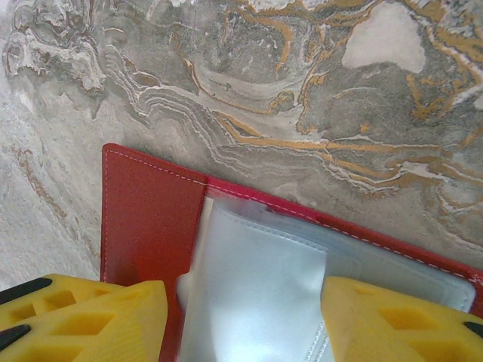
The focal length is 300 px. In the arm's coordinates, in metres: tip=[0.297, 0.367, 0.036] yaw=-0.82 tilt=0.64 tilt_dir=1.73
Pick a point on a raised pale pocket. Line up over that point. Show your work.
Raised pale pocket: pixel (256, 279)
Going straight down, the gripper lands at: (264, 278)
Offset right in the picture ≈ -0.003 m
Offset up in the picture ≈ -0.002 m
Picture right, in the arm's axes = (cos(yaw), sin(yaw)) = (cos(-0.82), sin(-0.82)) = (0.682, -0.731)
Picture up, in the arm's axes = (-sin(yaw), cos(yaw)) = (0.731, 0.682)
Move = offset right × picture right + offset up × picture up = -0.003 × (0.682, -0.731) + (-0.002) × (0.731, 0.682) = (-0.004, 0.001) m
Target = tip + move = (0.297, 0.367) + (-0.004, 0.001) = (0.293, 0.368) m
Distance to move = √((-0.004)² + 0.001²) = 0.004 m
Lined up before moving (within 0.02 m)? 0.004 < 0.02, so yes
